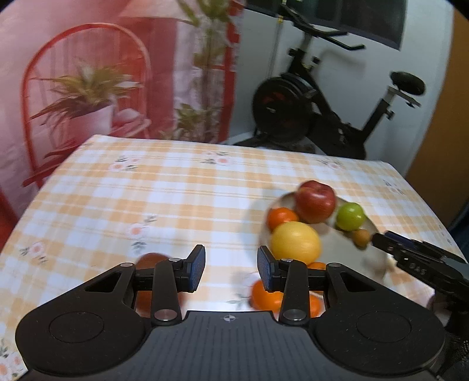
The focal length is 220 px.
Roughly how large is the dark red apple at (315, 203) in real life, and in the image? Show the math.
Physical span ≈ 6.1 cm
Edges: (315, 180), (315, 223)
Span in the image = 223 - 180 = 43 px
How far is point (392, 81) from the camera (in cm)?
72.2
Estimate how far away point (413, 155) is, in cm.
99.6
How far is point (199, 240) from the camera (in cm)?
28.1
